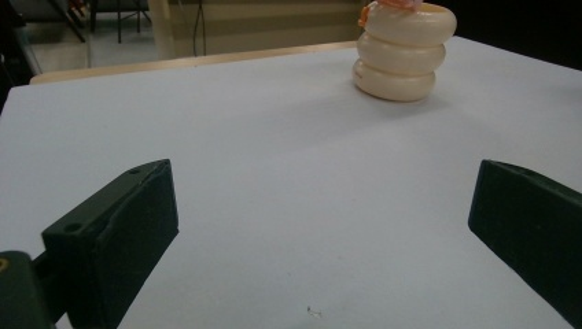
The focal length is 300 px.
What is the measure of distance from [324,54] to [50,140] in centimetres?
40.1

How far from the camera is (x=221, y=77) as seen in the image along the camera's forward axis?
0.396m

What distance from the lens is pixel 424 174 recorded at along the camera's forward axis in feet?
0.835

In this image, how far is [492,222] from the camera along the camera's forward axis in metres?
0.086

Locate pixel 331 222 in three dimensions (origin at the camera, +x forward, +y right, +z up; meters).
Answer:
(0.204, 0.028, -0.040)

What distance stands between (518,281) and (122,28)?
3.832 metres

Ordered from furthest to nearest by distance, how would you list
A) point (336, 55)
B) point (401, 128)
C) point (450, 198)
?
point (336, 55) > point (401, 128) > point (450, 198)

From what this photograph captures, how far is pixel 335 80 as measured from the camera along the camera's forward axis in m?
0.414

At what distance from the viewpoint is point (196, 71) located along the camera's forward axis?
408mm

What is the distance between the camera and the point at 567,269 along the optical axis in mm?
67

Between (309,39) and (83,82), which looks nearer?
(83,82)

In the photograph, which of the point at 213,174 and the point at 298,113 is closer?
the point at 213,174

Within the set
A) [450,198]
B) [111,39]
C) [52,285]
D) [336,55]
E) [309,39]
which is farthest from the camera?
[111,39]

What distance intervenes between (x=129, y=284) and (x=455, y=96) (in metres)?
0.430

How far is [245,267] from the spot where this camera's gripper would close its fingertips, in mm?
91

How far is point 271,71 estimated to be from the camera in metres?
0.422

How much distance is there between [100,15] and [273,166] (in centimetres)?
412.3

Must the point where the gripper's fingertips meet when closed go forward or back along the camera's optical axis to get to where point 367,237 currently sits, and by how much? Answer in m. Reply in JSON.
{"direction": "forward", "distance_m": 0.083}

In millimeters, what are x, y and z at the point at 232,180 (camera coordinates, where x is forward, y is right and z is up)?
(232, -45, -12)

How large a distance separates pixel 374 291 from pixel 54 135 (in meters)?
0.297

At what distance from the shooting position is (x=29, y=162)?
0.236m

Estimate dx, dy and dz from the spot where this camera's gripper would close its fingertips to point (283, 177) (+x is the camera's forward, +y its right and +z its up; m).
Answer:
(0.127, -0.016, -0.008)

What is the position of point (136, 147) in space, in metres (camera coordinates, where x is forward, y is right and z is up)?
(0.260, -0.135, 0.015)

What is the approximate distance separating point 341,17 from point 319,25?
0.156 meters

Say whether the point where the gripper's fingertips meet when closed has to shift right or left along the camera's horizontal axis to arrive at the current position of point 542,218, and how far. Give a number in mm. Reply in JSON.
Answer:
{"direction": "right", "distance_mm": 52}

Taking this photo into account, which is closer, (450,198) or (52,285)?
(52,285)

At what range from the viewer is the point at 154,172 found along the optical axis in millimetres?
79
